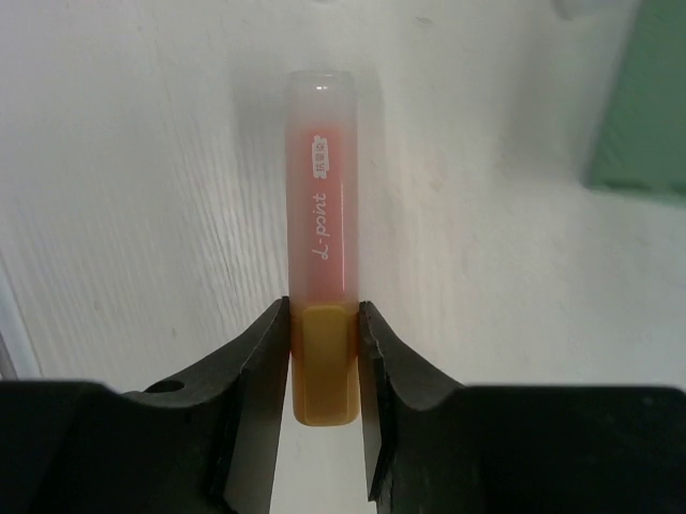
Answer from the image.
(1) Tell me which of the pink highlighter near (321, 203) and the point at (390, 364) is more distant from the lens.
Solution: The pink highlighter near (321, 203)
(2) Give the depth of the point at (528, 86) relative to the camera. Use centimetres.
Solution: Roughly 19.6 cm
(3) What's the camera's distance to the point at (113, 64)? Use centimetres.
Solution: Roughly 19.1 cm
